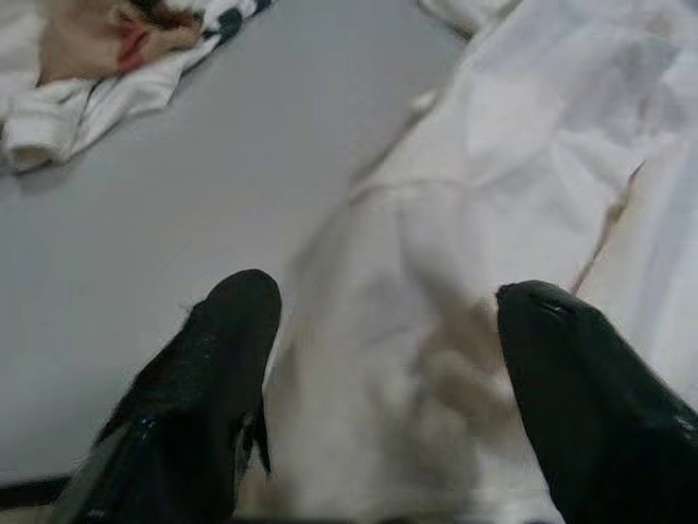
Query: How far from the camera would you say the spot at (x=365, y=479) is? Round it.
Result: Somewhere near 10 cm.
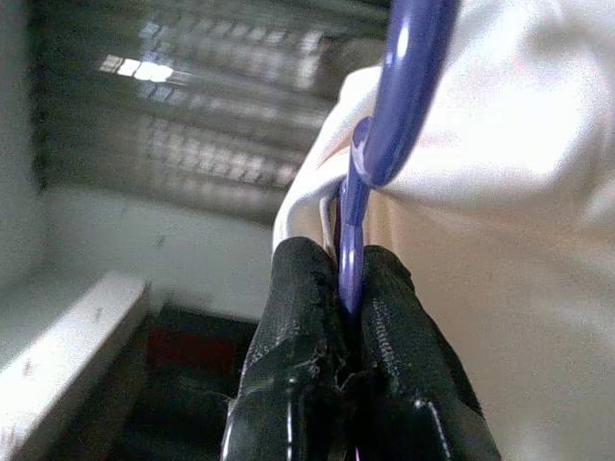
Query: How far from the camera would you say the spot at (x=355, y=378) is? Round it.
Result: Somewhere near 6 cm.
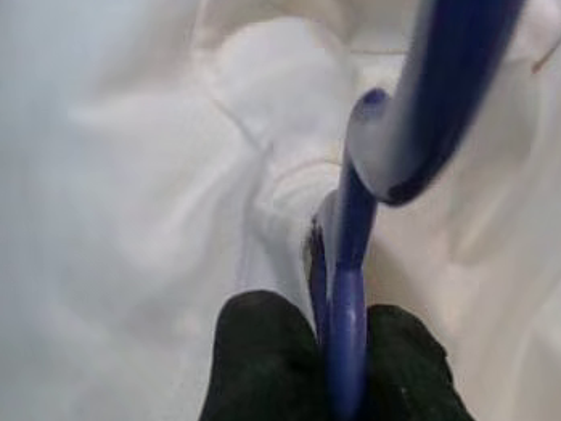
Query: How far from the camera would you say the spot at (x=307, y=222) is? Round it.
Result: Somewhere near 10 cm.
